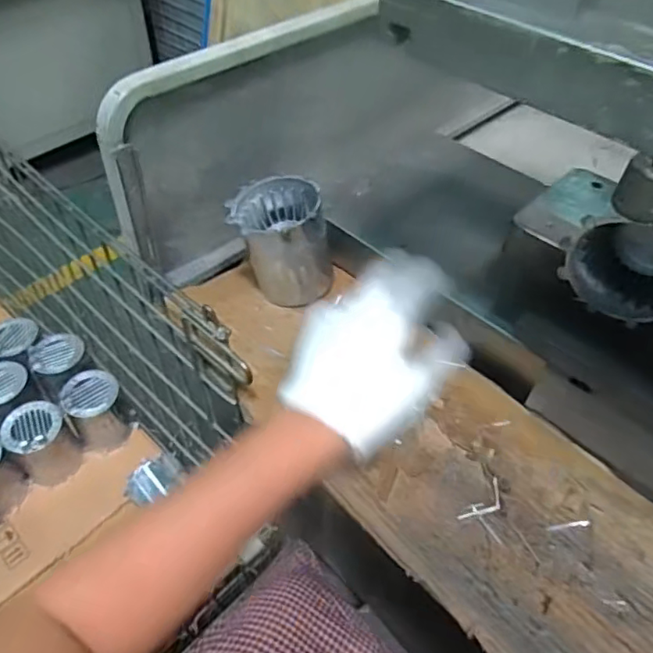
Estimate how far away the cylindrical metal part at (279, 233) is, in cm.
61.5
